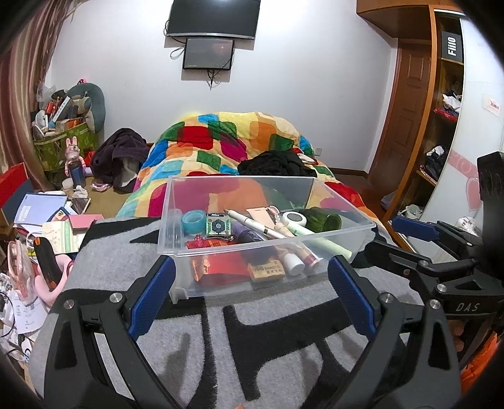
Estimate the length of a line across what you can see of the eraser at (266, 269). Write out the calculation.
Real size ≈ 3.6 cm
Edge pixels: (249, 274), (283, 266)
Size in the image = √((283 - 249)² + (274 - 266)²) = 35 px
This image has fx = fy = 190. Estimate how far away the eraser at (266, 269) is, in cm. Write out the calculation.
Depth = focal length × real size / size in the image = 190 × 3.6 / 35 = 19.5 cm
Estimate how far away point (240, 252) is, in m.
0.163
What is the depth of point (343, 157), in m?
2.167
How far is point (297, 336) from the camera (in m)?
0.154
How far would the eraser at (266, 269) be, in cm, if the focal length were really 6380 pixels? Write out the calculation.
Depth = focal length × real size / size in the image = 6380 × 3.6 / 35 = 656.2 cm
